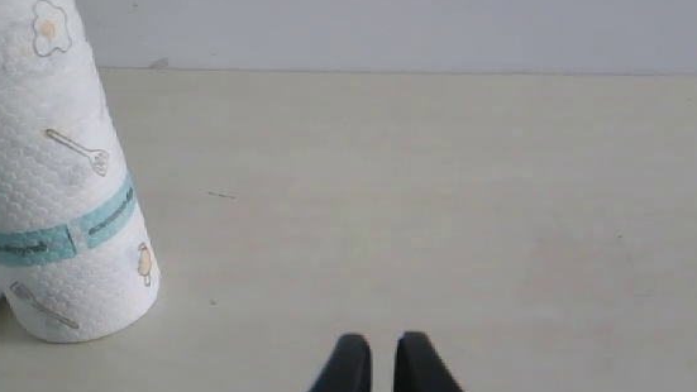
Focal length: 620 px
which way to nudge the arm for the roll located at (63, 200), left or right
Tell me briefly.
In this image, the roll located at (63, 200) sits on the gripper's left.
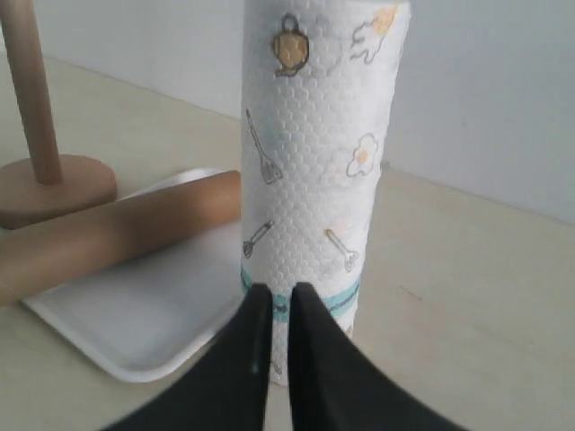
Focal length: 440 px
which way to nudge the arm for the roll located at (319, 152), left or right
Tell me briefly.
In this image, the roll located at (319, 152) sits on the gripper's right.
